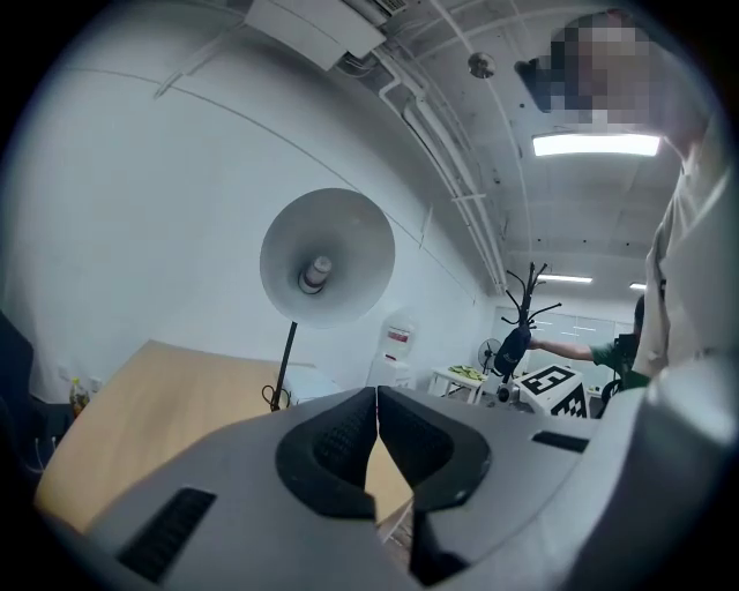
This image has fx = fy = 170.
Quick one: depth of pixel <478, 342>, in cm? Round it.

431 centimeters or so.

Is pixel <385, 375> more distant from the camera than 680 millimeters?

yep

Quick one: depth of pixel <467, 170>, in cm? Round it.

Close to 137 centimeters.

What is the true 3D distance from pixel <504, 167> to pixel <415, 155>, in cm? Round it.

I'd say 154 centimeters.

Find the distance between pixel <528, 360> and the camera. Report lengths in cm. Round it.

That's 334 centimeters.

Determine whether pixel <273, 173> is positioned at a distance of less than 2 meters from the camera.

yep

